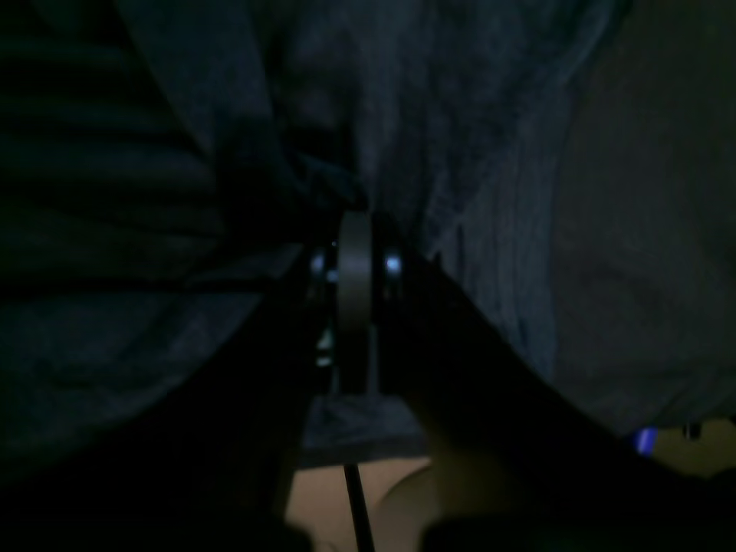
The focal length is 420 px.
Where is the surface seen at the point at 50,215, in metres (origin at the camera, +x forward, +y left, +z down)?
(0.128, 0.098, -0.019)

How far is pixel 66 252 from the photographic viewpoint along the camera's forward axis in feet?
0.441

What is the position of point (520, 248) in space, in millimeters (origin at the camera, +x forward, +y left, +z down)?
(168, -61, -11)

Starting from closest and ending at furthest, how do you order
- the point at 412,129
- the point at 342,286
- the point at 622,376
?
the point at 342,286 → the point at 412,129 → the point at 622,376

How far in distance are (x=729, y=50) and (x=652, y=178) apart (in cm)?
4.8

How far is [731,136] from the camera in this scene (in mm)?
165

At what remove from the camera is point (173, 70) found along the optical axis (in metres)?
0.117

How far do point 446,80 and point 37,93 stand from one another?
0.118 m

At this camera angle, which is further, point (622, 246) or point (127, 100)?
point (622, 246)

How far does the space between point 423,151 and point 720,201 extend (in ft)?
0.454

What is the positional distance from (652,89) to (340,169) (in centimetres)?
11.6

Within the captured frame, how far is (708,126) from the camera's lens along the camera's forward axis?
6.35 inches

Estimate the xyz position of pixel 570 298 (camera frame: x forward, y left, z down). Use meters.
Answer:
(0.188, -0.090, 0.010)

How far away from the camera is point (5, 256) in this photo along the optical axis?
0.131 meters

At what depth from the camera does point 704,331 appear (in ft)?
0.708

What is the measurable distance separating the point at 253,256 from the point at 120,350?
0.060 metres

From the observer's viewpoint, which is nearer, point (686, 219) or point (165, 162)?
point (165, 162)

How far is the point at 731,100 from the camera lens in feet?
0.519

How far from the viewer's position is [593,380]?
21.6 centimetres

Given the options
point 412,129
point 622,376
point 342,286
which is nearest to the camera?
point 342,286

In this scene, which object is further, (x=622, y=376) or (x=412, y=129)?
(x=622, y=376)

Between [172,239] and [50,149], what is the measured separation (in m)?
0.041

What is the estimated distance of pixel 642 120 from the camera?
0.155 metres
